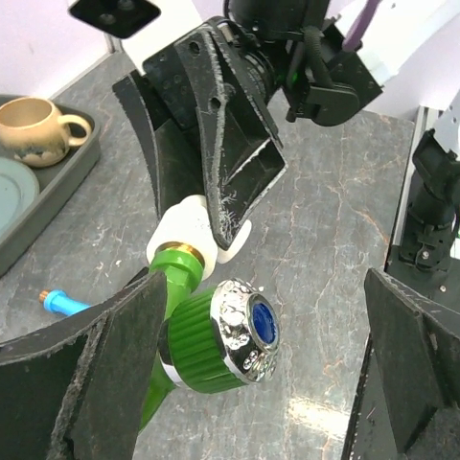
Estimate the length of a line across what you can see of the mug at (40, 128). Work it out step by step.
Physical size ≈ 10.3 cm
Edge pixels: (23, 161), (53, 103)
Size in the image = √((53 − 23)² + (161 − 103)²) = 65 px
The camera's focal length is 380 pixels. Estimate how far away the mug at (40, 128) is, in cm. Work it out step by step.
Distance = focal length × physical size / size in the image = 380 × 10.3 / 65 = 60.2 cm
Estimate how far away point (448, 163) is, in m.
0.458
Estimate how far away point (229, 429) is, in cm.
39.9
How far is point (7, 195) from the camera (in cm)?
55.7
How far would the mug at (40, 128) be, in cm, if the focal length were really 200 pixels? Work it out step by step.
Distance = focal length × physical size / size in the image = 200 × 10.3 / 65 = 31.7 cm
